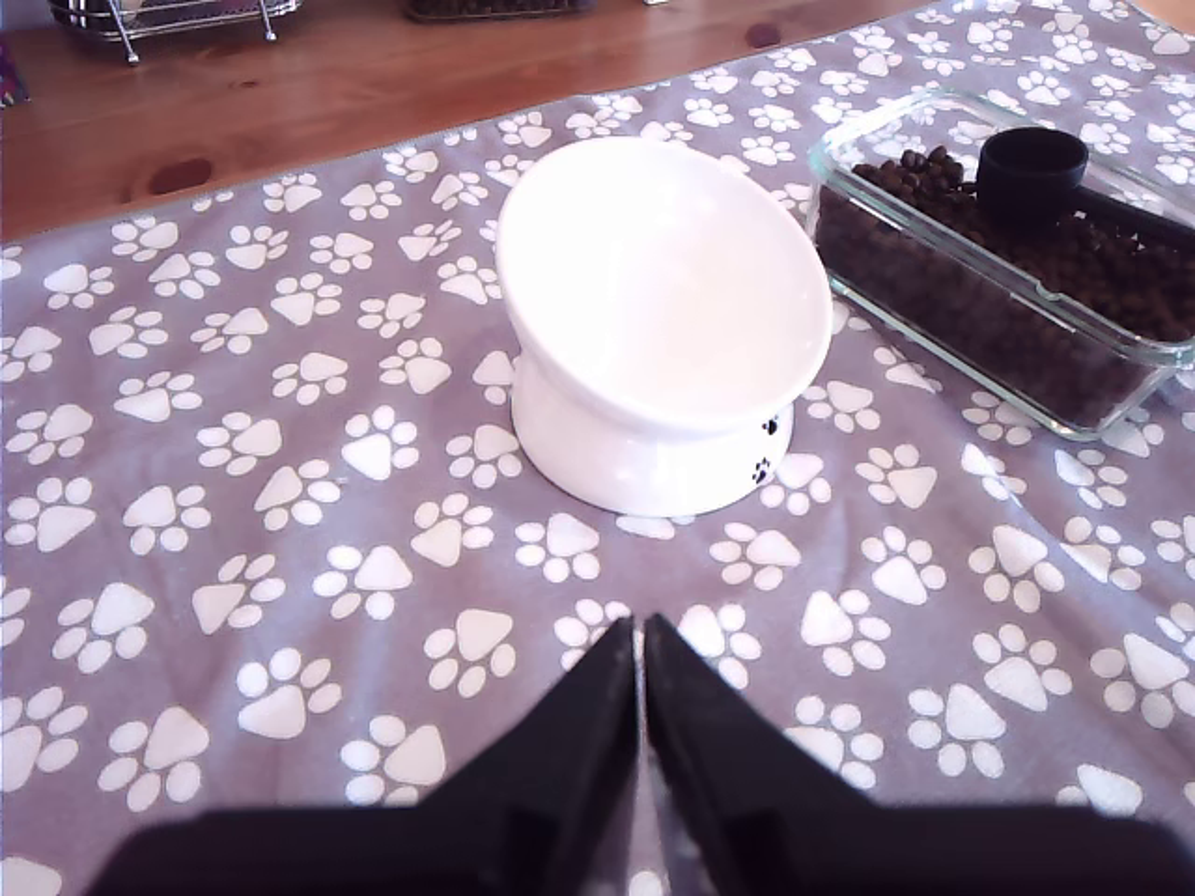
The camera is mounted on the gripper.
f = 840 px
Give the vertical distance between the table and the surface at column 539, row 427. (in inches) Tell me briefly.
Its height is 0.8 inches.
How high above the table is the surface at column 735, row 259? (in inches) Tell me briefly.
It's 2.0 inches up.
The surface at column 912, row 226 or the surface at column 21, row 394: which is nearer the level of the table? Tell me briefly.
The surface at column 21, row 394 is lower.
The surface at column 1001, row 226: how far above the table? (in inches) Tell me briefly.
Its height is 1.4 inches.
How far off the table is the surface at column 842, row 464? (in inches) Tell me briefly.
It's 0.0 inches up.
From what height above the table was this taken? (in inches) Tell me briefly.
The camera is at 10.2 inches.
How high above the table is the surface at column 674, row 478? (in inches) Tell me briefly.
Its height is 0.6 inches.
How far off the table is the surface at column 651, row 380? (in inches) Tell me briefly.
Its height is 1.4 inches.
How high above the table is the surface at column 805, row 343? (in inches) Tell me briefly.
Its height is 1.9 inches.
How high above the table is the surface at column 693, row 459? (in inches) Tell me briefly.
Its height is 1.0 inches.
